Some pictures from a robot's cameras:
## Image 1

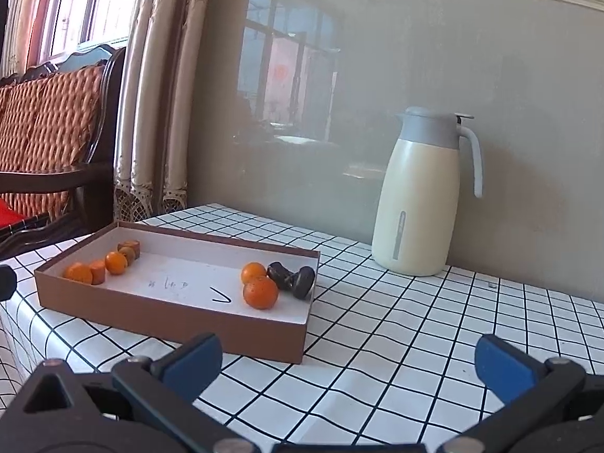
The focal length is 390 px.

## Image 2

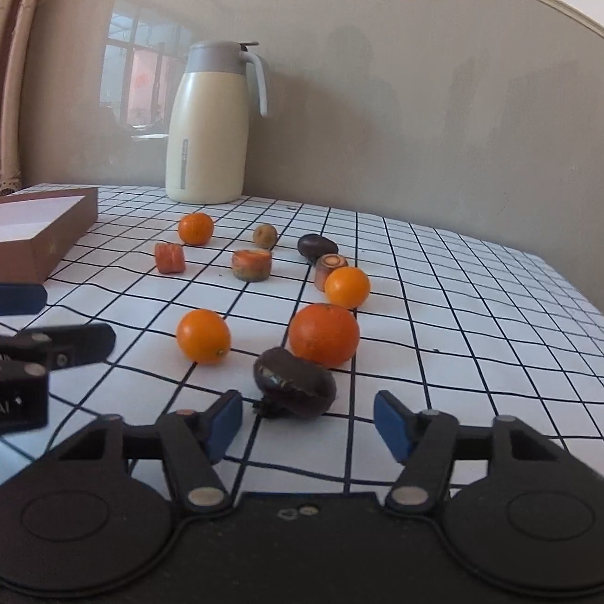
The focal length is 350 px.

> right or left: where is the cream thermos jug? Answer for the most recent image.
left
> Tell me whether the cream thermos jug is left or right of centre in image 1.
right
